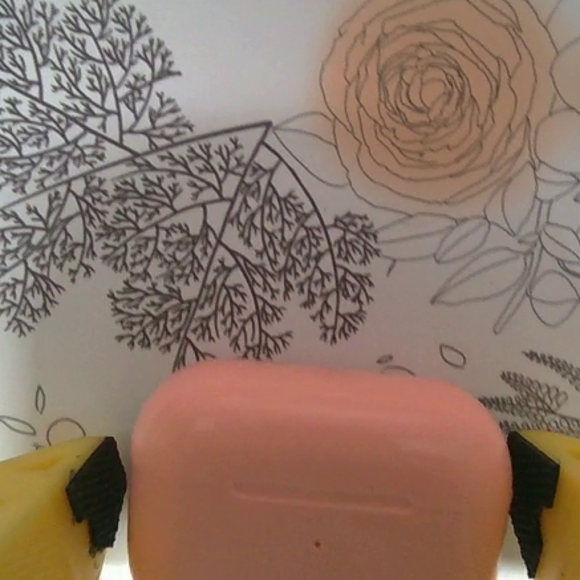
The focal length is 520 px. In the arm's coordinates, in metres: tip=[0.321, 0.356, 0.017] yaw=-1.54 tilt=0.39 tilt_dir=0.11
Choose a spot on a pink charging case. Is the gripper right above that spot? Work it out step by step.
Pink charging case: pixel (284, 473)
Where the gripper would land: (314, 458)
Offset right in the picture ≈ -0.004 m
Offset up in the picture ≈ 0.005 m, after correcting for the viewing angle (in raw pixels, the point is below the landing spot)
Picture right, in the arm's axes = (cos(yaw), sin(yaw)) = (cos(-1.54), sin(-1.54)) = (0.031, -1.000)
Picture up, in the arm's axes = (-sin(yaw), cos(yaw)) = (1.000, 0.031)
Move = offset right · picture right + offset up · picture up = -0.004 · (0.031, -1.000) + 0.005 · (1.000, 0.031) = (0.005, 0.004) m
New position = tip + move = (0.321, 0.356) + (0.005, 0.004) = (0.326, 0.360) m
Distance to move = √(0.005² + 0.004²) = 0.006 m
Lined up (within 0.02 m)? 0.006 < 0.02, so yes
